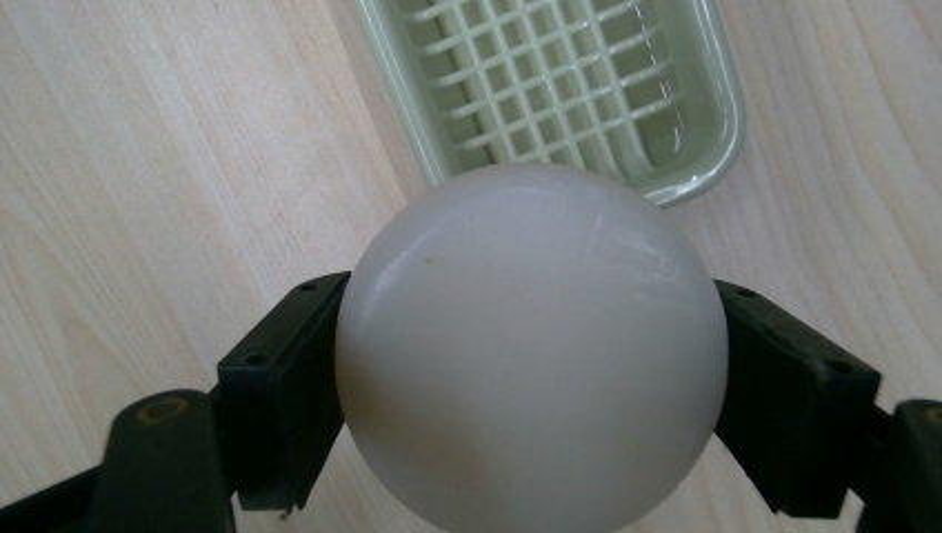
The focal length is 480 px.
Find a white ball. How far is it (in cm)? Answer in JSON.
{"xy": [532, 327], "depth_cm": 7.1}
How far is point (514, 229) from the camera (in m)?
0.070
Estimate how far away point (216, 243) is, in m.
0.167
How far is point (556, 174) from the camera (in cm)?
7.4
